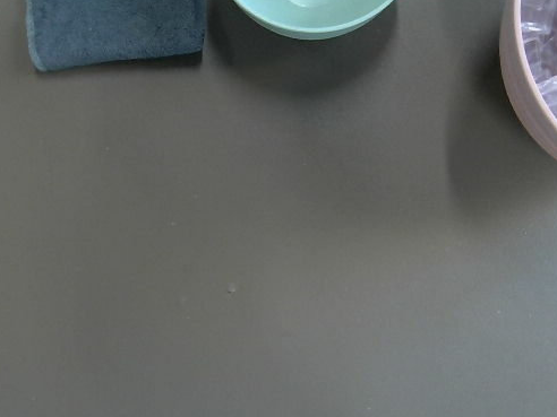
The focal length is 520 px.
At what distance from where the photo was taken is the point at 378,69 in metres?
0.37

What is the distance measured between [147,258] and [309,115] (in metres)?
0.15

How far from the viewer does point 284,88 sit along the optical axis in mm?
375

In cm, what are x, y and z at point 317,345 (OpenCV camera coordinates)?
(2.7, 9.6, 36.3)

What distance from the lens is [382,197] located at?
369 mm

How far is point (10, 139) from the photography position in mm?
378

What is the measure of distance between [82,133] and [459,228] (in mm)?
276

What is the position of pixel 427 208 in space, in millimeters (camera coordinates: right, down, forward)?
(103, 0, 367)

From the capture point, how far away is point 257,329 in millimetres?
365

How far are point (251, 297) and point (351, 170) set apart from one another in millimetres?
114

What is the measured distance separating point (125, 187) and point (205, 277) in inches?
3.43

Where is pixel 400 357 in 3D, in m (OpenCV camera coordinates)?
(0.084, 0.103, 0.361)

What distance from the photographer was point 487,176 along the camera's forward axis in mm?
367

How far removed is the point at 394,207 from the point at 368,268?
4.6 cm

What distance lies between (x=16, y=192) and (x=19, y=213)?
0.01m

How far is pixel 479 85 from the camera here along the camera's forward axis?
37.1cm

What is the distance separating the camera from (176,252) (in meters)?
0.37

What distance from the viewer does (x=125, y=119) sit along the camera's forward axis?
1.236 feet
